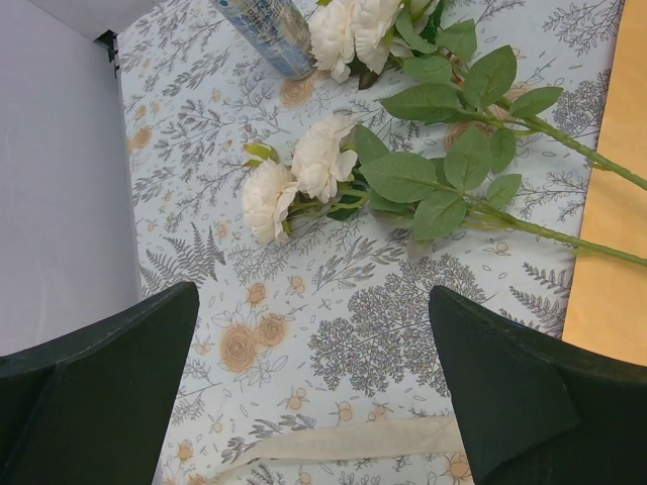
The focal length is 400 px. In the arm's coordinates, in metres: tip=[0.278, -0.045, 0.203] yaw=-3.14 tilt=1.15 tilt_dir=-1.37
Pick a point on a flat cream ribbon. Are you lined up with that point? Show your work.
Flat cream ribbon: at (344, 440)
Going straight down, the gripper lands at: (412, 318)
Gap right in the image ~ -0.060 m
Gap up in the image ~ -0.097 m
Image right, in the arm's axes = (cos(yaw), sin(yaw)) = (cos(-3.14), sin(-3.14)) = (-1.000, -0.002)
Image up, in the arm's axes = (-sin(yaw), cos(yaw)) = (0.002, -1.000)
Move = gap right * image right + gap up * image up = -0.060 * (-1.000, -0.002) + (-0.097) * (0.002, -1.000) = (0.060, 0.097) m
New position = tip + move = (0.278, -0.045) + (0.060, 0.097) = (0.338, 0.052) m
Distance to move = sqrt(0.060**2 + 0.097**2) = 0.114 m
Lined up (within 0.02 m)? 0.114 >= 0.02, so no
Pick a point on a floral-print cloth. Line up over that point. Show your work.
Floral-print cloth: at (384, 323)
Going straight down, the gripper lands at: (412, 318)
Gap right in the image ~ -0.023 m
Gap up in the image ~ -0.004 m
Image right, in the arm's axes = (cos(yaw), sin(yaw)) = (cos(-3.14), sin(-3.14)) = (-1.000, -0.002)
Image up, in the arm's axes = (-sin(yaw), cos(yaw)) = (0.002, -1.000)
Move = gap right * image right + gap up * image up = -0.023 * (-1.000, -0.002) + (-0.004) * (0.002, -1.000) = (0.023, 0.004) m
New position = tip + move = (0.278, -0.045) + (0.023, 0.004) = (0.301, -0.041) m
Distance to move = sqrt(0.023**2 + 0.004**2) = 0.023 m
Lined up to begin with (within 0.02 m)? 0.023 >= 0.02, so no
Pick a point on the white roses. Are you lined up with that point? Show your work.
White roses: at (303, 172)
Going straight down, the gripper lands at: (412, 318)
Gap right in the image ~ -0.069 m
Gap up in the image ~ 0.113 m
Image right, in the arm's axes = (cos(yaw), sin(yaw)) = (cos(-3.14), sin(-3.14)) = (-1.000, -0.002)
Image up, in the arm's axes = (-sin(yaw), cos(yaw)) = (0.002, -1.000)
Move = gap right * image right + gap up * image up = -0.069 * (-1.000, -0.002) + 0.113 * (0.002, -1.000) = (0.069, -0.113) m
New position = tip + move = (0.278, -0.045) + (0.069, -0.113) = (0.347, -0.158) m
Distance to move = sqrt(0.069**2 + (-0.113)**2) = 0.132 m
Lined up (within 0.02 m)? 0.132 >= 0.02, so no
